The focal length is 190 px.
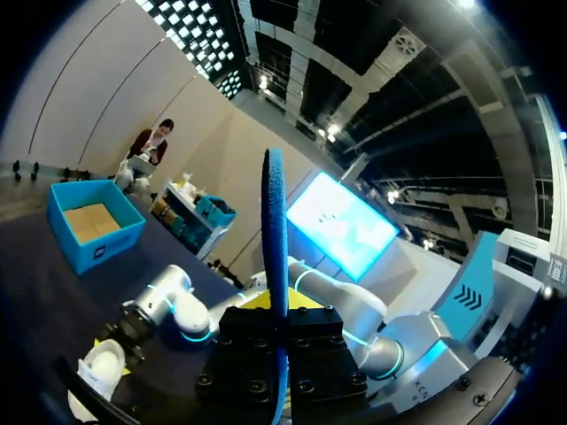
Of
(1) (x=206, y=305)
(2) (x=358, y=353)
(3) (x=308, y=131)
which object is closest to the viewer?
(2) (x=358, y=353)

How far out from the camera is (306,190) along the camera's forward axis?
6.597ft

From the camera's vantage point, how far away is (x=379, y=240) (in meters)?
1.544

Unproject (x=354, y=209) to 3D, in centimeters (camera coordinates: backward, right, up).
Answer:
(-170.7, 69.9, 7.3)

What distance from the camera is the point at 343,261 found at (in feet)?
5.549

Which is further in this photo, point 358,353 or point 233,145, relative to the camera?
point 233,145

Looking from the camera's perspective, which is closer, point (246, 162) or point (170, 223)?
point (170, 223)

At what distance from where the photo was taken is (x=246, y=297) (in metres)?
0.575

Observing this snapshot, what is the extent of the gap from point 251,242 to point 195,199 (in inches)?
35.63

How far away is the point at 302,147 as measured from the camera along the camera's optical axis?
6.329 m

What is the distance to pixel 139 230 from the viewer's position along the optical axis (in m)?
0.621

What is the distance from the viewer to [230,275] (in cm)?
222.3

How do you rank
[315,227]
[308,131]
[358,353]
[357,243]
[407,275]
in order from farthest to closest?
[308,131]
[407,275]
[315,227]
[357,243]
[358,353]

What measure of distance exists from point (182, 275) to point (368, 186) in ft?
21.045

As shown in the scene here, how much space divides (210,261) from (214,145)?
5.100ft

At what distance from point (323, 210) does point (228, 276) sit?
1.410m

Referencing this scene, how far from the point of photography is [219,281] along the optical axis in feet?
3.147

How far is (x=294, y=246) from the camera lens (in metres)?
2.140

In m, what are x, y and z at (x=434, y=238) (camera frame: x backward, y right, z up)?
(-5.027, 5.446, -0.772)

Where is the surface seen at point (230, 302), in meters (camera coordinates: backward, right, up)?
(-0.540, -0.164, -0.273)

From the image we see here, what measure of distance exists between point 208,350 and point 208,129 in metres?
2.587

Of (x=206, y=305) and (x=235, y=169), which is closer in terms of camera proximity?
(x=206, y=305)

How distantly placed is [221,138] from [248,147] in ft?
1.394
